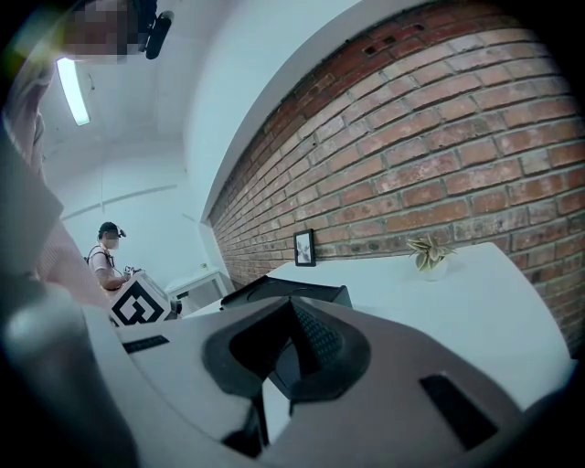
Input: which of point 244,106 and point 388,181 does the camera see from farther away
Output: Point 244,106
Input: With point 286,293 as zero, what's the depth of point 214,277?
Output: About 952mm
Input: At what distance from the camera does point 334,241 appear?
Output: About 505mm
Input: Tell which is farther away: point 281,147 or point 394,303.
Output: Point 281,147
Input: How far does point 286,293 sit from point 244,106?
Output: About 695mm
Input: What is the direct line distance between point 388,181 and point 281,147?
Output: About 459mm
Input: Determine the distance from point 214,277 to point 394,303.
Output: About 1410mm
